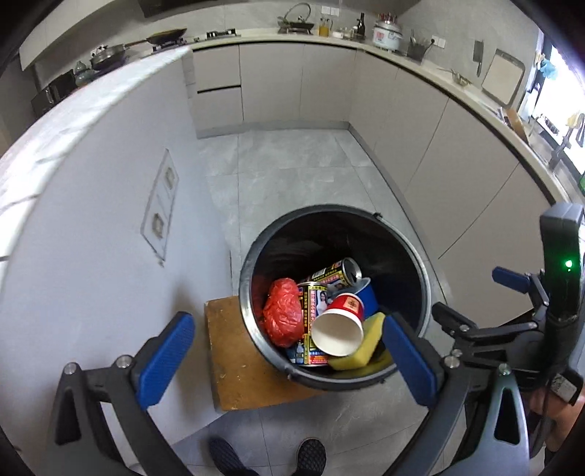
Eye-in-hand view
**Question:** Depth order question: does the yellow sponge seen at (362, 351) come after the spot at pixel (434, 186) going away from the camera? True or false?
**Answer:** false

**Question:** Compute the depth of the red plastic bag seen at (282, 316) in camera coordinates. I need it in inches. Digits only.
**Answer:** 12.1

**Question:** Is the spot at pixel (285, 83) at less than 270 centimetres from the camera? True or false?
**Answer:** true

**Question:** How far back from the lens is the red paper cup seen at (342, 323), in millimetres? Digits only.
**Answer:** 288

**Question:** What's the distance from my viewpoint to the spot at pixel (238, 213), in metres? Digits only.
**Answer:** 1.164

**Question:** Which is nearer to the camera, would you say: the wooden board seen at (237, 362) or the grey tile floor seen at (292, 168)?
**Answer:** wooden board

